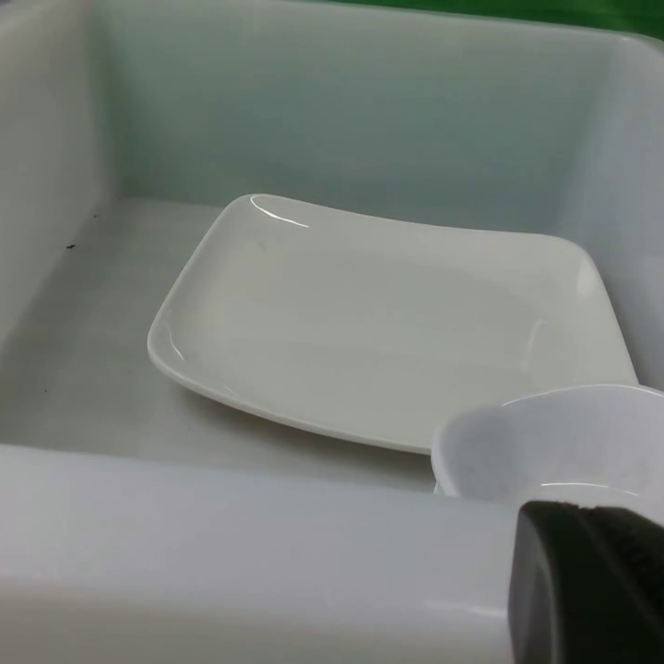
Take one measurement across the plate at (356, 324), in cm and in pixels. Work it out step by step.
True size ≈ 25.2 cm
Edge pixels: (166, 298), (631, 366)
Size in pixels = √((631 - 166)² + (366 - 298)²) = 470 px
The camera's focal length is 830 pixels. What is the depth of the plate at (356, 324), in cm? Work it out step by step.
Distance from the camera = focal length × true size / size in pixels = 830 × 25.2 / 470 = 44.5 cm
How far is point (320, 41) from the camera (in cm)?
54.9
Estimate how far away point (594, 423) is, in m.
0.32
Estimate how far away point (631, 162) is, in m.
0.51
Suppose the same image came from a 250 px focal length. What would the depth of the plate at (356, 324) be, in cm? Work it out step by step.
Distance from the camera = focal length × true size / size in pixels = 250 × 25.2 / 470 = 13.4 cm
